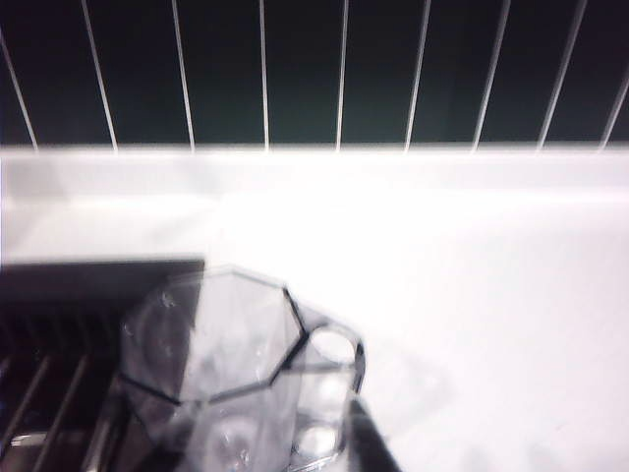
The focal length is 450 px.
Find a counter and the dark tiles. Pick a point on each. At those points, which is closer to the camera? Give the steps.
Counter: at (472, 296), depth ≈ 36.9 cm
Dark tiles: at (295, 69), depth ≈ 43.9 cm
Depths: 36.9 < 43.9
Closer to the camera: counter
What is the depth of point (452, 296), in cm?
36.8
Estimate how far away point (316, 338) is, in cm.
32.4
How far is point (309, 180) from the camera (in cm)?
49.1
